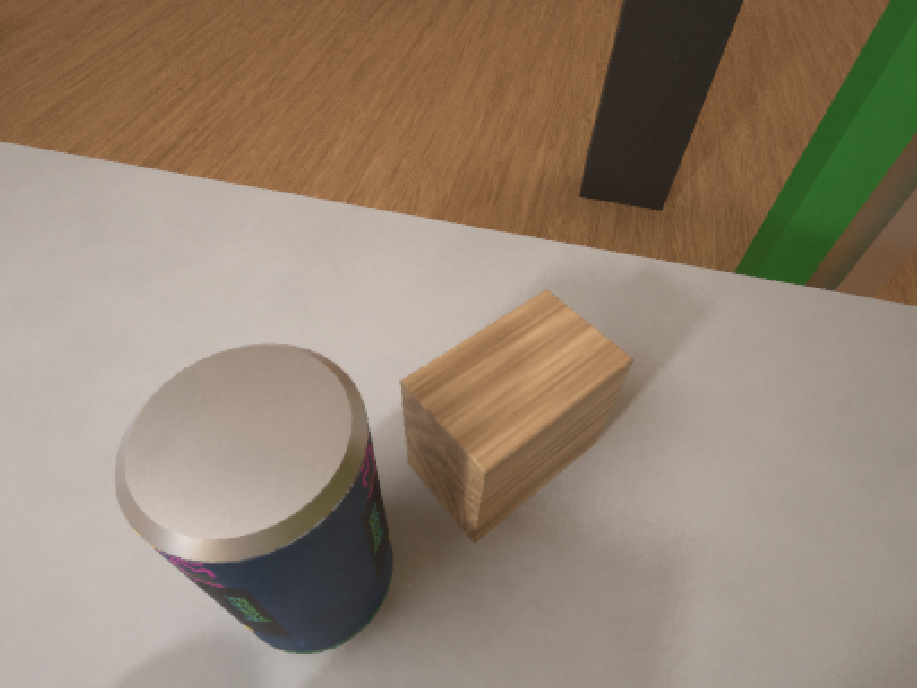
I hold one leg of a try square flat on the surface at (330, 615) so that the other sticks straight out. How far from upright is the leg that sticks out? Approx. 90 degrees.
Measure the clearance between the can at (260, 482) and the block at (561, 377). Approx. 2.8 centimeters.
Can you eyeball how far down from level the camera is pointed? Approx. 51 degrees.
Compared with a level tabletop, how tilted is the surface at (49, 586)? Approx. 0 degrees.
